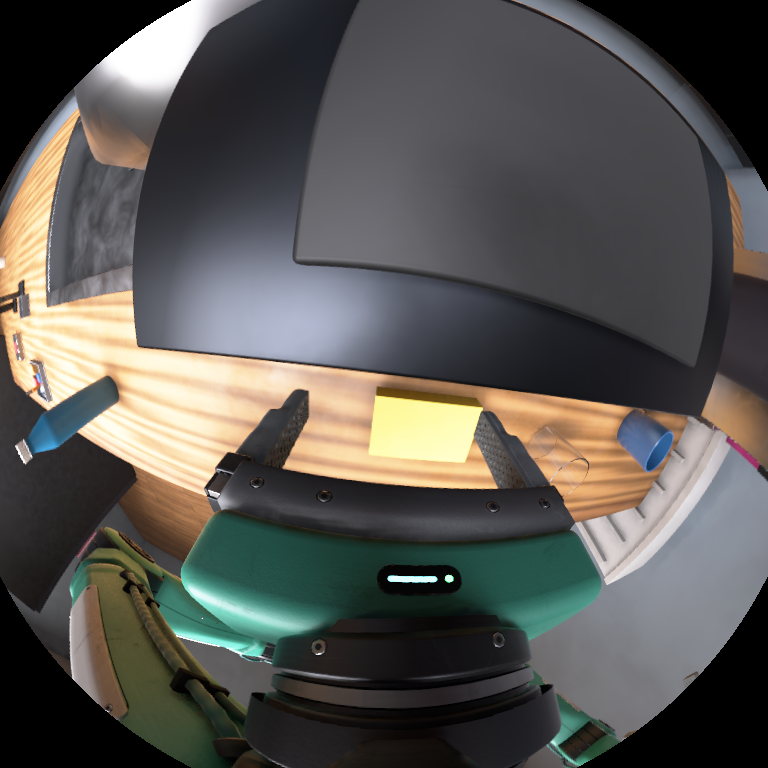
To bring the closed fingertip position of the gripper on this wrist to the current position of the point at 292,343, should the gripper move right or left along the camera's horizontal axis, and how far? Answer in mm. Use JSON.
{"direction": "left", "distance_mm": 34}

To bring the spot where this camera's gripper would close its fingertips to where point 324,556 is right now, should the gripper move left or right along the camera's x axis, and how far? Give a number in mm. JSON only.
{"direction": "left", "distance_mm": 21}

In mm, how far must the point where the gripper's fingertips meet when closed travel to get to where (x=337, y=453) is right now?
224

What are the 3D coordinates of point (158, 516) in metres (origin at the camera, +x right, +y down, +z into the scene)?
(-2.800, 1.645, 2.038)

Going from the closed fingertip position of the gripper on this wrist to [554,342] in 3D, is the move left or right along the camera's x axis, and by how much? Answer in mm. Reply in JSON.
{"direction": "right", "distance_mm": 48}

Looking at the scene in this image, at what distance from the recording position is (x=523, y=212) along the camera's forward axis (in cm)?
4.8

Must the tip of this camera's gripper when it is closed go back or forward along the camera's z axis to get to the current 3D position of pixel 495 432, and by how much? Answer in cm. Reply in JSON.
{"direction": "back", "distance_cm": 2.7}

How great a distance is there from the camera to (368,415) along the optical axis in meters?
0.333

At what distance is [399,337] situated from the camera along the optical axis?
0.236 ft

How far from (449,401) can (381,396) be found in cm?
8.1

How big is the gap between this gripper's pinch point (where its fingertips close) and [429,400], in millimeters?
140

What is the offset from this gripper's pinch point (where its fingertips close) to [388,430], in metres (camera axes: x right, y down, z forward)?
(-0.002, 0.037, 0.145)

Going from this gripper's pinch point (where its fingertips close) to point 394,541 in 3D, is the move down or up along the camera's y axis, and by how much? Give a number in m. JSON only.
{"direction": "down", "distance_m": 0.019}

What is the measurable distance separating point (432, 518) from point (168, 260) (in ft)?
0.393

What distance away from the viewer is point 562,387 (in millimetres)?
77

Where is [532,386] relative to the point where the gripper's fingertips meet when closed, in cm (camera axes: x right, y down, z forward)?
(4.2, -1.9, -8.7)

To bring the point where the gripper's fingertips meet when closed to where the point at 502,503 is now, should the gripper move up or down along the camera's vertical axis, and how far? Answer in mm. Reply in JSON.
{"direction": "down", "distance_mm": 18}

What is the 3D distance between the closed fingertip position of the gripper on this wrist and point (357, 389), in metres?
0.161

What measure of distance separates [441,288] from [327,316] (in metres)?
0.033

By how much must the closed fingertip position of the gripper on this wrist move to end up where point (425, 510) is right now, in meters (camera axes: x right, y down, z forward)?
(0.005, 0.016, -0.097)
